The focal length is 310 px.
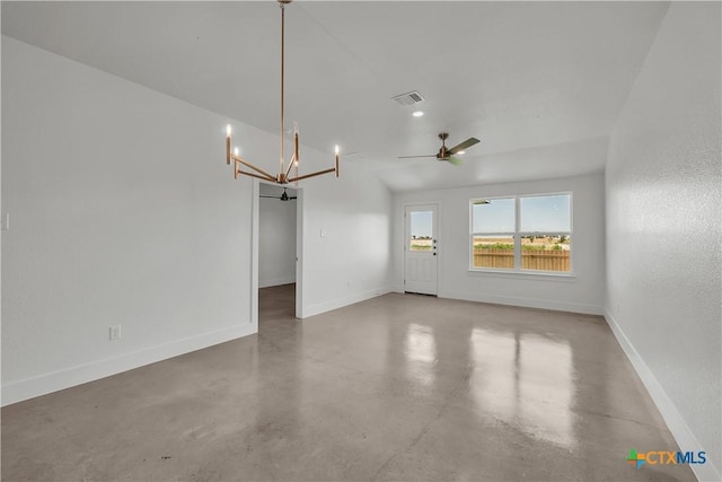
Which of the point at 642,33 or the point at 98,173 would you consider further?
the point at 98,173

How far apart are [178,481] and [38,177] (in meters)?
2.60

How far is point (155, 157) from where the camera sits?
3.24m

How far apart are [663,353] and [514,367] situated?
1.18 meters

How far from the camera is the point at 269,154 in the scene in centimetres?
444

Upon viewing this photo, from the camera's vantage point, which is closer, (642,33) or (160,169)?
(642,33)

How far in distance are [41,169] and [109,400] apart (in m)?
1.95

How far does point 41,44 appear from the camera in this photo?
98.1 inches

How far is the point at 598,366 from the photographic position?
125 inches

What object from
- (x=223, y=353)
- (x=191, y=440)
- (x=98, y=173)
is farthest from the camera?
(x=223, y=353)

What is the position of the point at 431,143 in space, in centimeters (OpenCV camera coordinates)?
(109, -150, 482)

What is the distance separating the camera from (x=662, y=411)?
89.2 inches

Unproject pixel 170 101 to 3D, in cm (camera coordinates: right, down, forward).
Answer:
(-204, -150, 337)

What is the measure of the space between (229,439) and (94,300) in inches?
75.8

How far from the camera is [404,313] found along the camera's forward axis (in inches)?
215

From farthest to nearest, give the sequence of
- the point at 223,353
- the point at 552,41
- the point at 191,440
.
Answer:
the point at 223,353 > the point at 552,41 > the point at 191,440

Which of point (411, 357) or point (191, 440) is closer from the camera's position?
point (191, 440)

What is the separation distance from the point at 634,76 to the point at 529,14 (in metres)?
1.53

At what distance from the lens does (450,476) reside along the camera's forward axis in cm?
168

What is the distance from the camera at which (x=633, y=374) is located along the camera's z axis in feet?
9.82

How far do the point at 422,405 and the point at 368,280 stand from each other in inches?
170

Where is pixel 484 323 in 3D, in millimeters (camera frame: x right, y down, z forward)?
(1887, 1258, 4781)

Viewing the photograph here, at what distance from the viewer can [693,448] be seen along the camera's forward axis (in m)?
1.75
